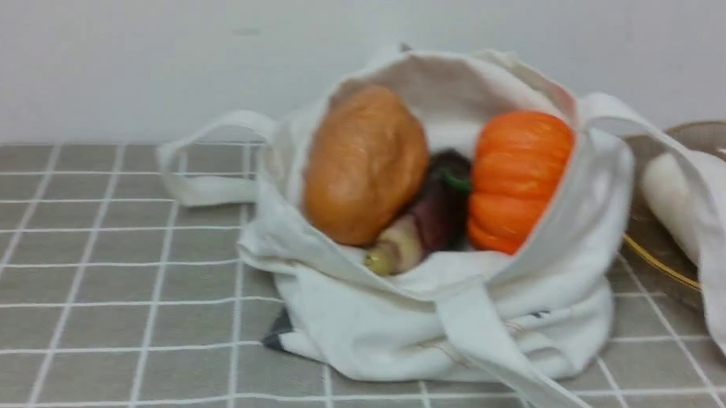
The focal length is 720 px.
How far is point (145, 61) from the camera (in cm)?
53.5
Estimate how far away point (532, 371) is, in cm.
28.5
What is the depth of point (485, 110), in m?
0.421
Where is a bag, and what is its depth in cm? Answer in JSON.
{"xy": [489, 316], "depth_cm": 30.3}
